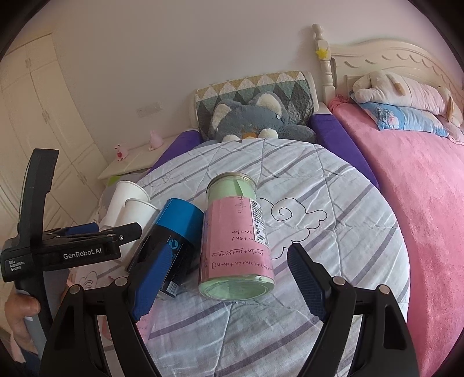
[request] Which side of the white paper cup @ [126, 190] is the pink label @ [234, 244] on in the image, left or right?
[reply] Right.
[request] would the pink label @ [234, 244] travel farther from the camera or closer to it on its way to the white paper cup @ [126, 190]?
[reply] Farther.
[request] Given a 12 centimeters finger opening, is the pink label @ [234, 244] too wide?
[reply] No.
